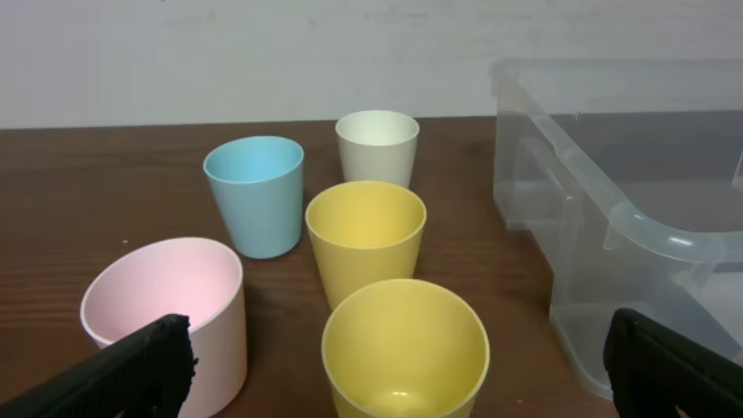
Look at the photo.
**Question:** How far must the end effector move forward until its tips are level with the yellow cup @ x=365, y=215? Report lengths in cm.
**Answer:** 20.3

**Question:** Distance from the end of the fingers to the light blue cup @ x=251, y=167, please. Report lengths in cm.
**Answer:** 29.5

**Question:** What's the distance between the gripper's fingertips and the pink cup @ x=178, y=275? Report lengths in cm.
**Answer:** 20.7

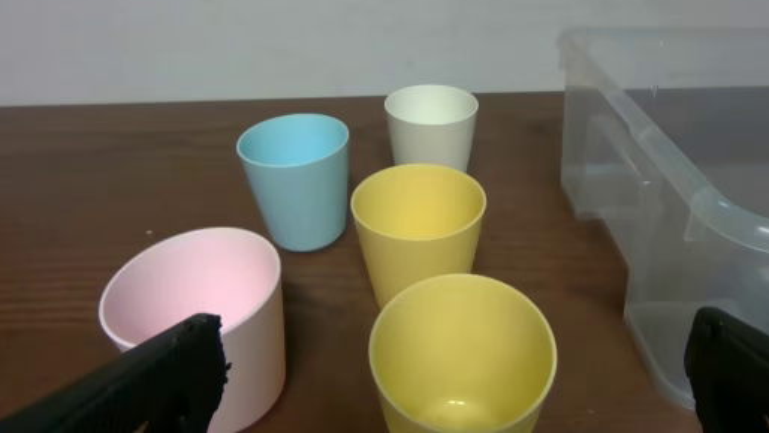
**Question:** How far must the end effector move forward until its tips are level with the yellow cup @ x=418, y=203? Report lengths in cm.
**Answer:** 20.3

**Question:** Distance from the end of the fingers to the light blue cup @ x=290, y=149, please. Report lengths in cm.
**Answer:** 29.5

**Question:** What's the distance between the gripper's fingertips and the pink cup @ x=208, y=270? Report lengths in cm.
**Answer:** 20.7

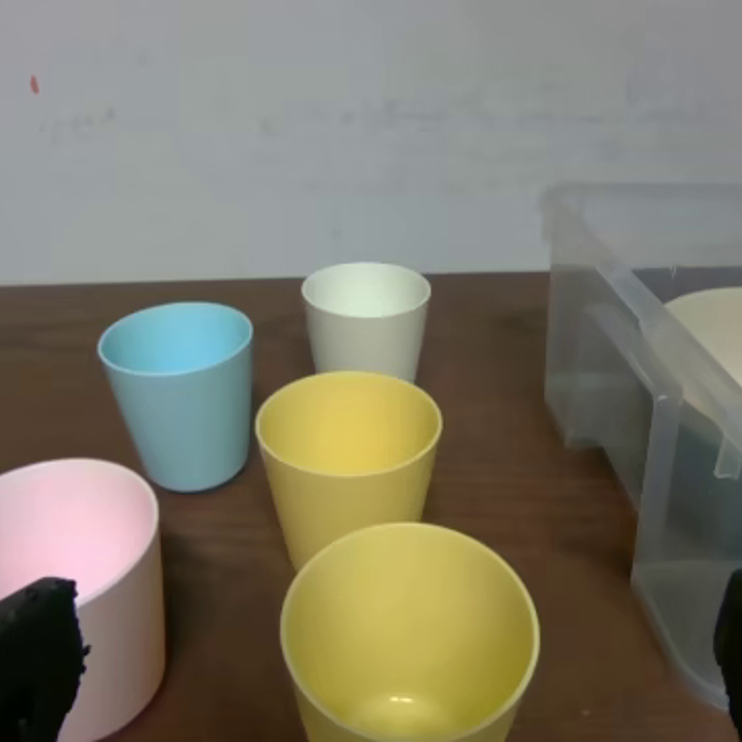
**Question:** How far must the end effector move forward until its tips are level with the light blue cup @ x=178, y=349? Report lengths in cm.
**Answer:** 26.2

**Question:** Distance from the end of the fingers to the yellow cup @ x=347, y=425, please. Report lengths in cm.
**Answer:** 22.3

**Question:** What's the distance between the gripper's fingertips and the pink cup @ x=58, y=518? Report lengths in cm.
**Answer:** 20.7

